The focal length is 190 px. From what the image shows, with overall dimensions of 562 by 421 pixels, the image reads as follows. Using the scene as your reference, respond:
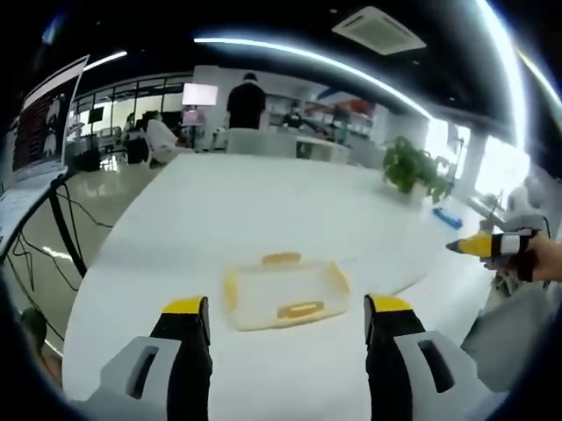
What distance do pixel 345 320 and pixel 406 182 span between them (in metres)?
0.724

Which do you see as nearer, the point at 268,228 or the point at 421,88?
the point at 268,228

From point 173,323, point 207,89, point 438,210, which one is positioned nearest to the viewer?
point 173,323

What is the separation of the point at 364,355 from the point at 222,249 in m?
0.278

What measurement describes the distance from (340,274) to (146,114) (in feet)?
18.053

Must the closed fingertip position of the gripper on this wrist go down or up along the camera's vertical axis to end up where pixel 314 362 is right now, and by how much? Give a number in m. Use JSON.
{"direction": "down", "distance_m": 0.120}

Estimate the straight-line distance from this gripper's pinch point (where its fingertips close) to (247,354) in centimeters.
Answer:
11.9

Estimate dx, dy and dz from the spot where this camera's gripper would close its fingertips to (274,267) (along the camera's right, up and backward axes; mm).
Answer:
(-17, -43, -166)

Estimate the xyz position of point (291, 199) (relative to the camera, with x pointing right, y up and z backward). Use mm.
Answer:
(14, 32, -550)

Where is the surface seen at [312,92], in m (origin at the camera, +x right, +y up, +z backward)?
(0.740, 3.373, -4.511)

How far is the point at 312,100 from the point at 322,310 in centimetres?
551.1

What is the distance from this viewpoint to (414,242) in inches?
16.87

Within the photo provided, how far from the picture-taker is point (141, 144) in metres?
2.953

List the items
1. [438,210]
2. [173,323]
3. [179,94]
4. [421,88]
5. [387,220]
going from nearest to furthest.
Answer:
[173,323], [387,220], [438,210], [421,88], [179,94]

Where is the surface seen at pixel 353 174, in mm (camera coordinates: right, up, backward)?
(398, 210, -1040)

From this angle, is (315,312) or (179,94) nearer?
(315,312)

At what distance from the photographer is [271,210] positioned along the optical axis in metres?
0.471

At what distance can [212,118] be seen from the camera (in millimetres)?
3907

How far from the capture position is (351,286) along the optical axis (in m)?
0.272

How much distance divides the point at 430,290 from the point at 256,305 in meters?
0.334

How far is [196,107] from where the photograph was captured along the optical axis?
2.361 metres

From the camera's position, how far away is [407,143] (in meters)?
0.730

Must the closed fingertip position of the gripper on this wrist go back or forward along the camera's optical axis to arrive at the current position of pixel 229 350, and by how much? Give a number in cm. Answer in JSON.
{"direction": "forward", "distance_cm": 3.1}

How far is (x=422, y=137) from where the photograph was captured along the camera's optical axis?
14.242ft

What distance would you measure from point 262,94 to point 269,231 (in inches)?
93.96

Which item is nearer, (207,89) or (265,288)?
(265,288)

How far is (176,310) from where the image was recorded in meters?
0.077
